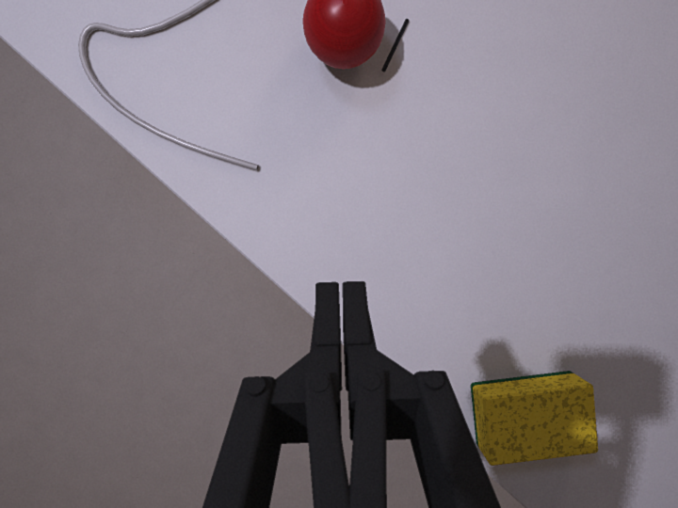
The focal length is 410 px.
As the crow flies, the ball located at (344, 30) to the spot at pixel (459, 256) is 21.4 centimetres.
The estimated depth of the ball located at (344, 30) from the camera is 30.8 centimetres.
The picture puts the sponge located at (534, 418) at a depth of 35.9 centimetres.
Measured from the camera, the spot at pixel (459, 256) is 38.3 centimetres away.
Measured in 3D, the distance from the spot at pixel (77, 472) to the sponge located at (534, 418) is 149.0 centimetres.
